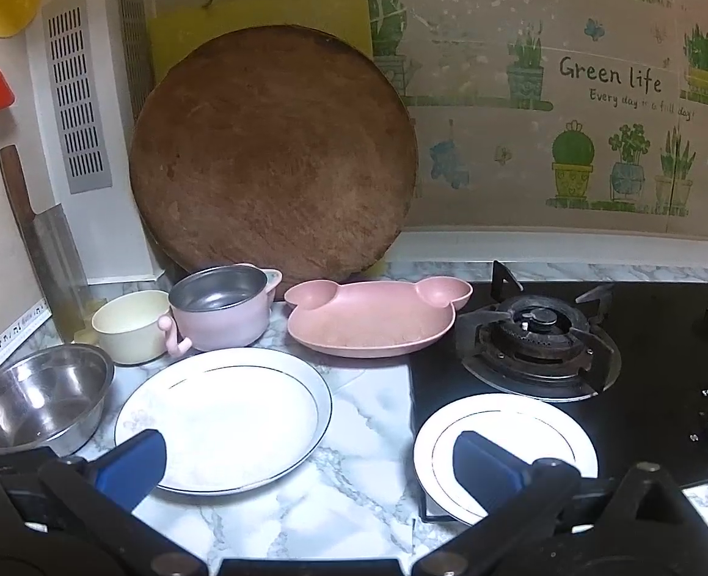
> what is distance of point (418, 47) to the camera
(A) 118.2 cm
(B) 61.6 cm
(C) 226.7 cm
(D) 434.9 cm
(B) 61.6 cm
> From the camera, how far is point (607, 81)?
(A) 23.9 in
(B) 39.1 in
(A) 23.9 in
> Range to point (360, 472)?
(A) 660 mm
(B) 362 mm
(B) 362 mm
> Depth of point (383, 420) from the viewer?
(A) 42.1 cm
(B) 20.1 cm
(A) 42.1 cm
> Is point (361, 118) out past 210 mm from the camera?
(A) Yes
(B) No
(A) Yes
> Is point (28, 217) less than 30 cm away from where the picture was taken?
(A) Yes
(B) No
(B) No
